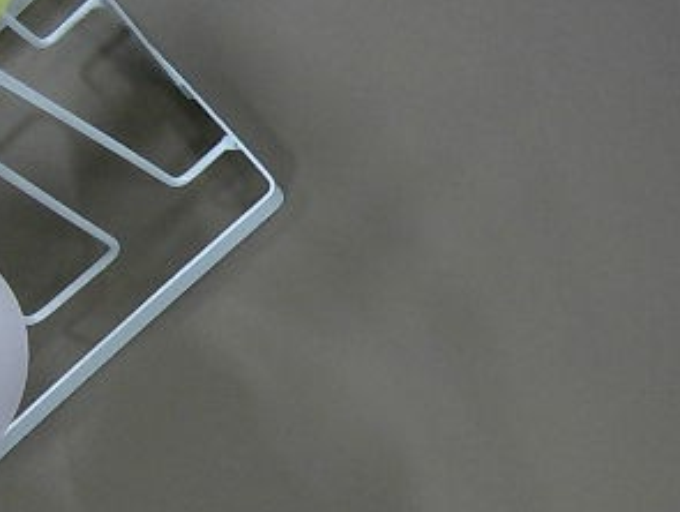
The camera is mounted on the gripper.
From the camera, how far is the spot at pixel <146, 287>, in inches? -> 15.7 in.
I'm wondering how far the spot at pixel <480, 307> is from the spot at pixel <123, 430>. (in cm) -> 13.5 cm.
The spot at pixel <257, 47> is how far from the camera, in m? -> 0.416 m.
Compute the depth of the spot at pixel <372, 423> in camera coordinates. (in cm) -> 37.5 cm.
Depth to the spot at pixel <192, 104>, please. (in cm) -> 41.3 cm.
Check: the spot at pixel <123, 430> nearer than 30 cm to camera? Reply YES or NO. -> NO.
